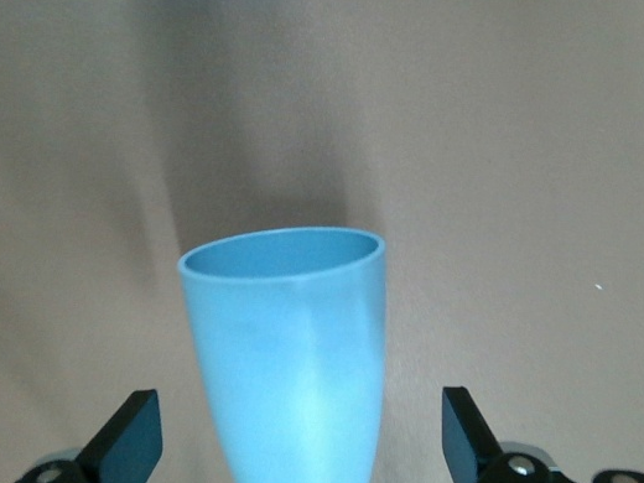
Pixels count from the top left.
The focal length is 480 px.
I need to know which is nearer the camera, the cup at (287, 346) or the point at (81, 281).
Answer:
The cup at (287, 346).
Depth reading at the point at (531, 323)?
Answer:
24.0 cm.
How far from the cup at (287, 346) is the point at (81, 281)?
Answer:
12.2 cm.
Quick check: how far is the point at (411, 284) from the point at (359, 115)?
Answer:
8.4 cm.
